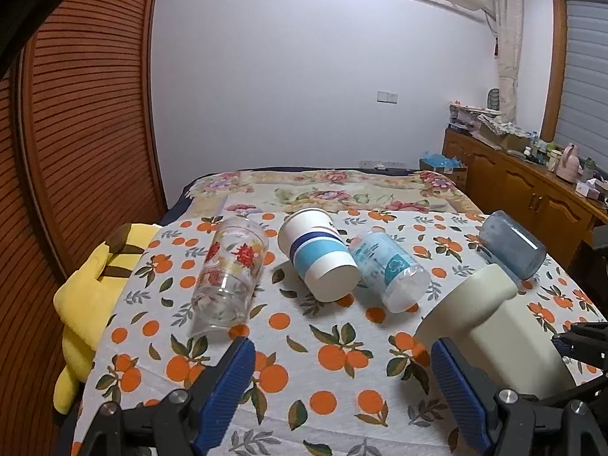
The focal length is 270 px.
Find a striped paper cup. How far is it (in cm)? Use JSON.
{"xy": [308, 236], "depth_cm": 27.0}
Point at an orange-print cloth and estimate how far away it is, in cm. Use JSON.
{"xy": [342, 448], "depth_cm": 16.3}
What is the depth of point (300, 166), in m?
2.083
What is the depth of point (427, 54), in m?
1.626
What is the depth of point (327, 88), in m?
1.730
